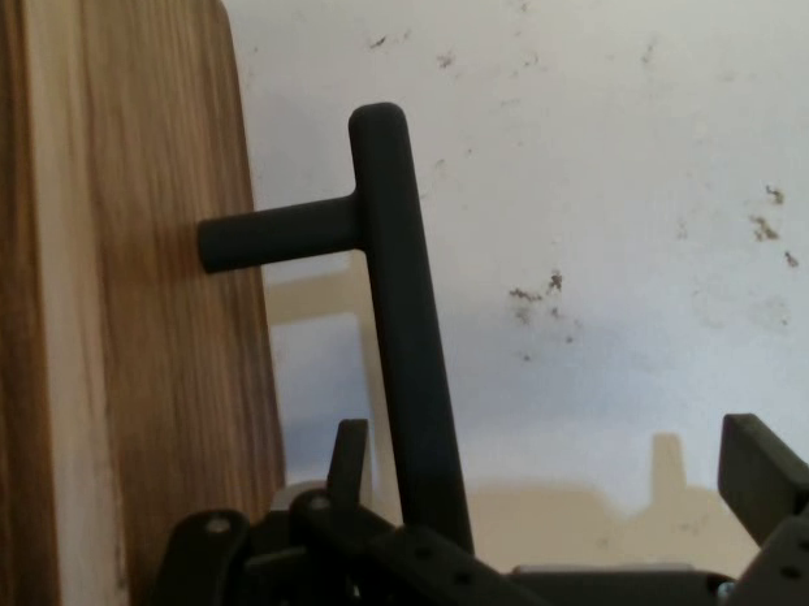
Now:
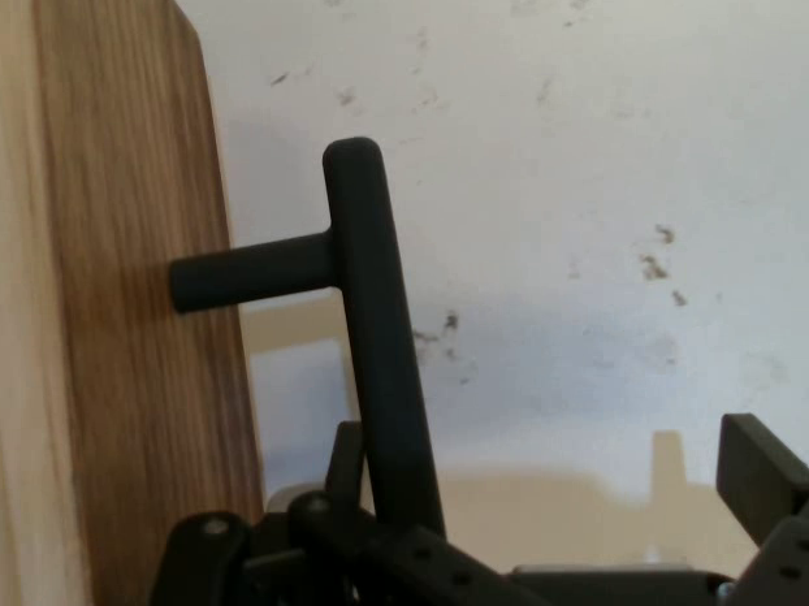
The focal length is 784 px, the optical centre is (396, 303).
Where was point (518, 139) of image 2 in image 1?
[621, 101]
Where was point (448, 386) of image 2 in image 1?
[549, 347]
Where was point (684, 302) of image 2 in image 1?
[794, 264]
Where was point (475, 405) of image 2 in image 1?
[577, 365]
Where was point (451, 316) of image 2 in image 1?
[553, 277]
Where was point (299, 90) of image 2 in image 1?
[398, 53]
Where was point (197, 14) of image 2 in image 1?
out of view
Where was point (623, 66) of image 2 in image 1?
[729, 30]
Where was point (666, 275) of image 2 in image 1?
[775, 237]
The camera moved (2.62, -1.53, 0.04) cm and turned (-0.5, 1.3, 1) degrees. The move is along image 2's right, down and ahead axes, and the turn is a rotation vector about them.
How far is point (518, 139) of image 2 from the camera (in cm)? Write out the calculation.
In image 1: (621, 101)
Lens distortion: small
Corrected for the turn = (621, 101) rotated by (0.5, -1.3, -1) degrees = (599, 91)
Shift in x = 599 − 518 = 81 px
Pixels from centre = 599 − 396 = 203 px
Depth = (focal length × move right − pixels from centre × move ahead) ÷ shift = (784 × 2.62 − 203 × 0.04) ÷ 81 = (2054.08 − 8.12) ÷ 81 = 2045.96 ÷ 81 = 25.3 cm
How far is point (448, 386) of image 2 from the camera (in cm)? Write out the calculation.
In image 1: (549, 347)
Lens distortion: small
Corrected for the turn = (549, 347) rotated by (0.5, -1.3, -1) degrees = (531, 337)
Shift in x = 531 − 448 = 83 px
Pixels from centre = 531 − 396 = 135 px
Depth = (focal length × move right − pixels from centre × move ahead) ÷ shift = (784 × 2.62 − 135 × 0.04) ÷ 83 = (2054.08 − 5.4) ÷ 83 = 2048.68 ÷ 83 = 24.7 cm
